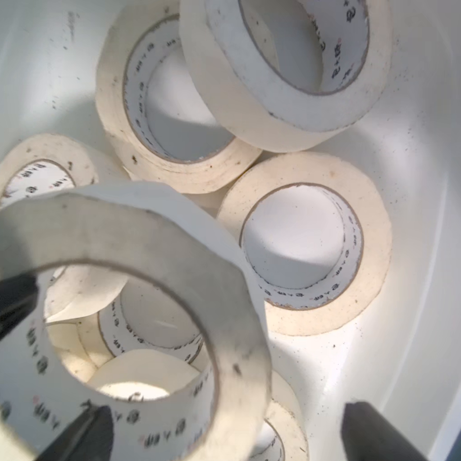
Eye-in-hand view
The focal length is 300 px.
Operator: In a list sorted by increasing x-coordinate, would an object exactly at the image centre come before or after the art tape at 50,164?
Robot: after
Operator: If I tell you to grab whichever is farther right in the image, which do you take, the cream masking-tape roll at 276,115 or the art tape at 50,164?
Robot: the cream masking-tape roll
